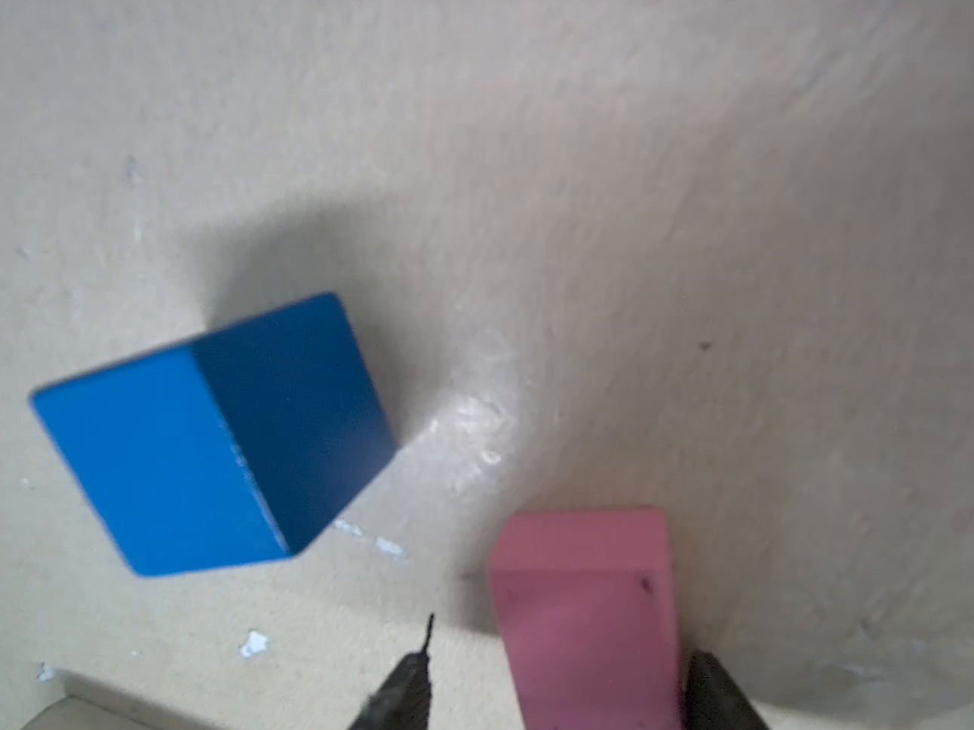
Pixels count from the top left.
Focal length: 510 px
which direction does the dark-blue cube near (222, 439) need to be dragged to reach the pink block near (579, 571), right or left? -> Right.
Please state whether the dark-blue cube near (222, 439) is down or up from the pink block near (579, 571) in the image frame. -> Up.
For grasp planning: is the width of the dark-blue cube near (222, 439) less than 6 cm? -> Yes.
